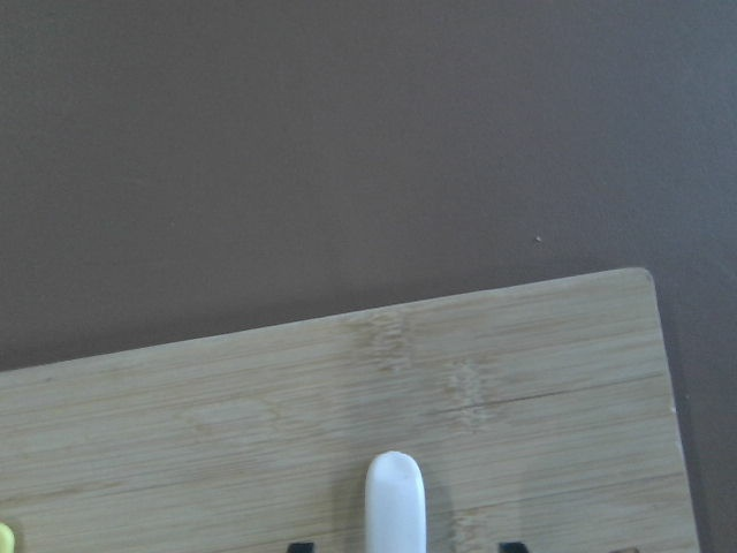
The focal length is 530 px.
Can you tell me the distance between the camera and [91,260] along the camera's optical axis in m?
0.184

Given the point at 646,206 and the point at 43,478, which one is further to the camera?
the point at 646,206

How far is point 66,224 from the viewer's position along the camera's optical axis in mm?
185

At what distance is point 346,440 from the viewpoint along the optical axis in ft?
0.543

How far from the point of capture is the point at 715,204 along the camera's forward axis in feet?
0.608

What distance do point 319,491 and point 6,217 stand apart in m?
0.142

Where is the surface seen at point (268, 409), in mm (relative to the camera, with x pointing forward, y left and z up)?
(166, 31, -41)

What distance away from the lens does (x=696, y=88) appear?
186 mm

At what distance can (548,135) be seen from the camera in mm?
186

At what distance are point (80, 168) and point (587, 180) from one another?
0.176m

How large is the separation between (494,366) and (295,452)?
0.221 ft

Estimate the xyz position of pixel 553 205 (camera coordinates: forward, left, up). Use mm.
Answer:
(185, -64, 25)

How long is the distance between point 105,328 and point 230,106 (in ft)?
0.289

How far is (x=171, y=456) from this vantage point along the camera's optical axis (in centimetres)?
16.5

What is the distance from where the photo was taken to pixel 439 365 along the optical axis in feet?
0.547

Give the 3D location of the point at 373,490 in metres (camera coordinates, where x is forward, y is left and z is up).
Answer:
(0.157, -0.002, -0.062)

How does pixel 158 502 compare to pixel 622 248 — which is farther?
pixel 622 248

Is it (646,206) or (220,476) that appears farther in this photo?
(646,206)

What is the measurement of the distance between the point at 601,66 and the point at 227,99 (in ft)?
0.430

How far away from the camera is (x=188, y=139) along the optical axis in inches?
7.30

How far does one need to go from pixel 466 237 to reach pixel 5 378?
15.5cm
